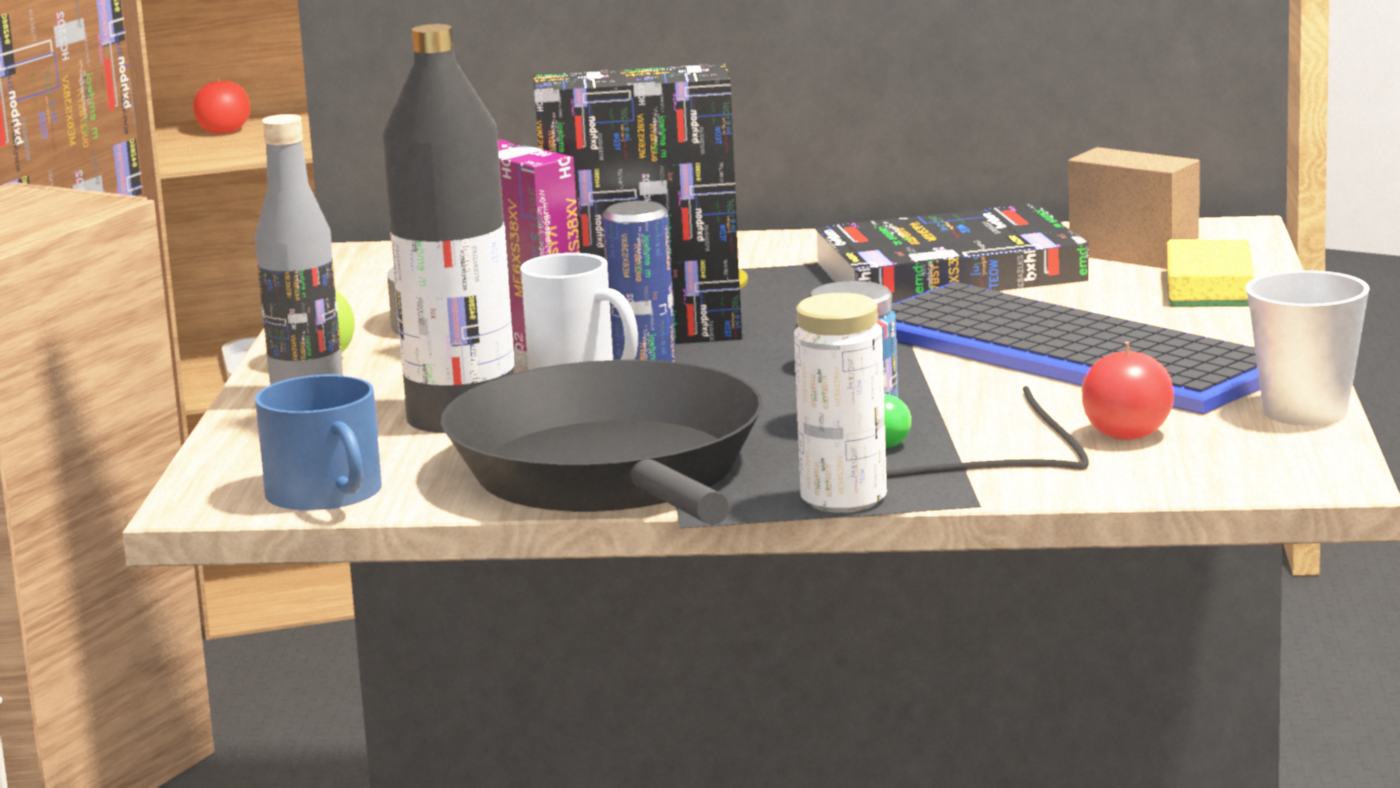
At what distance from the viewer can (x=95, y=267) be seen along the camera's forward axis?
3.203m

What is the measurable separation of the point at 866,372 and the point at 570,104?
1.563ft

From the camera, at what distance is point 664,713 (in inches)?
121.05

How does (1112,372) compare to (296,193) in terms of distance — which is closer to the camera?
(1112,372)

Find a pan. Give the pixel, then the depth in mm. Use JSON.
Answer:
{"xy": [606, 430], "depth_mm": 2318}

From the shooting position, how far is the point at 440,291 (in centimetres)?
230.6

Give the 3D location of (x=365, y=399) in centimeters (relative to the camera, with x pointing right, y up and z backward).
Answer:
(-24.4, -0.4, -219.4)

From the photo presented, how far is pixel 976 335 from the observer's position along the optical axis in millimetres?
2462

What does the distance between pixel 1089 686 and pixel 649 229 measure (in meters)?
0.863

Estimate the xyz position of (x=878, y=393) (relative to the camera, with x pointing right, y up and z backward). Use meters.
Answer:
(0.126, 0.000, -2.118)

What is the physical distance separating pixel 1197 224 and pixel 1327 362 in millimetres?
471

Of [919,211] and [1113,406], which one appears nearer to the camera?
[1113,406]

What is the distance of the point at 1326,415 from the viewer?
7.422 ft

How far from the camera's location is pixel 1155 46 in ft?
9.252

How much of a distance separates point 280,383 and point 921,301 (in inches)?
23.49

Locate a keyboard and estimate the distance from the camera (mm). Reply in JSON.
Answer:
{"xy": [1071, 342], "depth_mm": 2429}

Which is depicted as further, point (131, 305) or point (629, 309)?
point (131, 305)

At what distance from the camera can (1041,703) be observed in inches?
119.76

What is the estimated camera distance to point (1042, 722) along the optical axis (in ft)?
10.002
